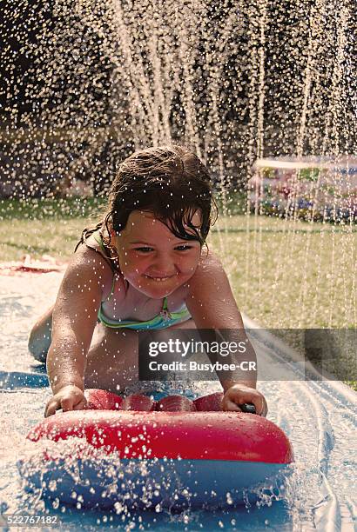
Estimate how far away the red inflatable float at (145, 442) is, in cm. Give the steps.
Edges: (28, 439), (290, 443)
True span ≈ 36.7 cm
Span in the image = √((290 − 28)² + (443 − 439)²) = 262 px
Focal length ≈ 1390 px
Distance = focal length × true span ÷ span in the image = 1390 × 36.7 ÷ 262 = 194.7 cm
